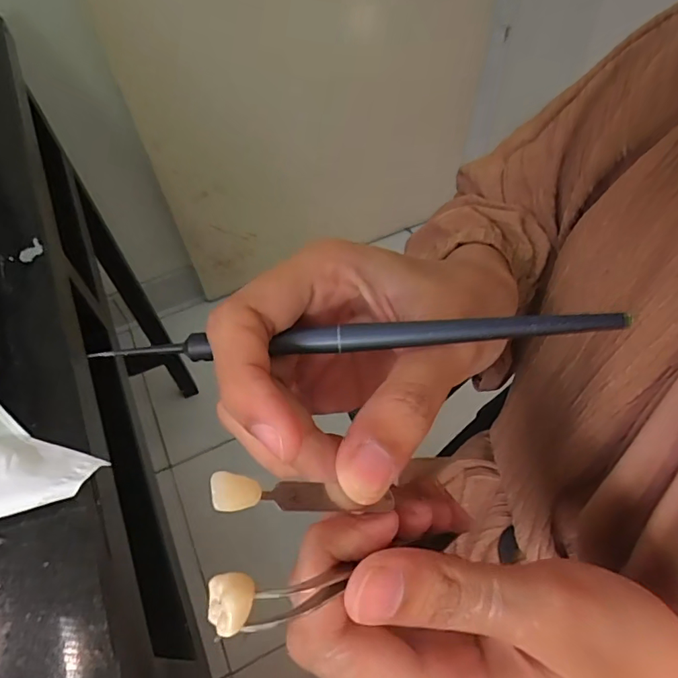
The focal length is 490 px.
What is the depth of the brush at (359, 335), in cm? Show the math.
Edge pixels: (99, 352), (630, 322)
Physical size across the line of sight ~ 15.9 cm
Apparent size = sqrt((630 - 99)**2 + (352 - 322)**2) = 532 px
Distance from the camera = focal length * physical size / apparent size = 490 * 15.9 / 532 = 14.6 cm
